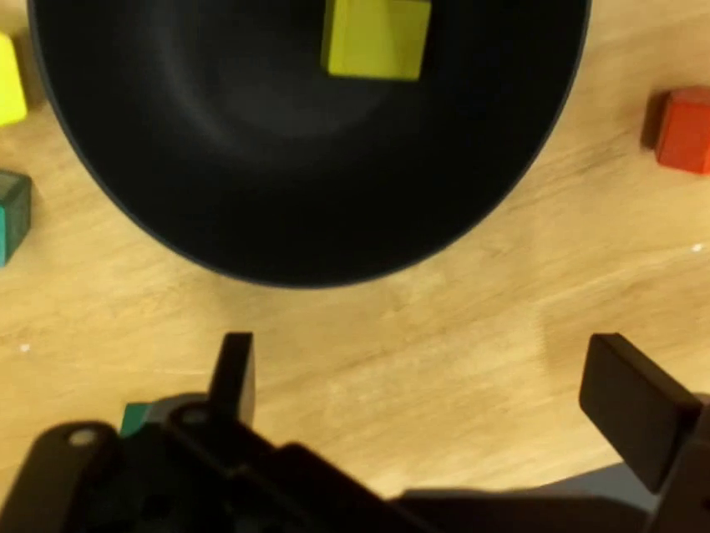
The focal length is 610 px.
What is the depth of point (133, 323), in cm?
30.5
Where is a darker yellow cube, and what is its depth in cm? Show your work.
Pixel: (382, 38)
Opposite edges: (323, 36), (425, 41)
Size in the image = √((425 - 323)² + (41 - 36)²) = 102 px
True size ≈ 3.7 cm
Depth = focal length · true size / size in the image = 610 · 3.7 / 102 = 22.1 cm
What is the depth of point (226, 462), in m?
0.098
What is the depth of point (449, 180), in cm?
23.4
